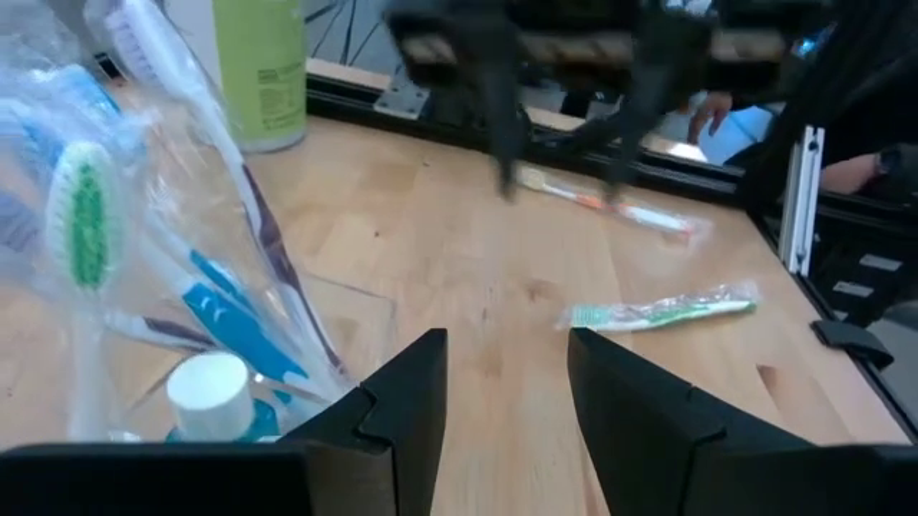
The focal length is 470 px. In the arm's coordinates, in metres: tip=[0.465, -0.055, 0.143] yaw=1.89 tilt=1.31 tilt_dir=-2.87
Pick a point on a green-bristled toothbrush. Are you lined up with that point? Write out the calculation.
Green-bristled toothbrush: pixel (83, 214)
Spot straight below the gripper: below the image
Error right in the image ≈ -0.091 m
Error up in the image ≈ 0.002 m
Image right, in the arm's axes = (cos(yaw), sin(yaw)) = (cos(1.89), sin(1.89)) = (-0.314, 0.949)
Image up, in the arm's axes = (-sin(yaw), cos(yaw)) = (-0.949, -0.314)
Move = error right · image right + error up · image up = -0.091 · (-0.314, 0.949) + 0.002 · (-0.949, -0.314) = (0.027, -0.087) m
Target = tip + move = (0.465, -0.055) + (0.027, -0.087) = (0.492, -0.142) m
Distance to move = √(0.027² + (-0.087)²) = 0.091 m
Lined up (within 0.02 m)? 0.091 ≥ 0.02, so no
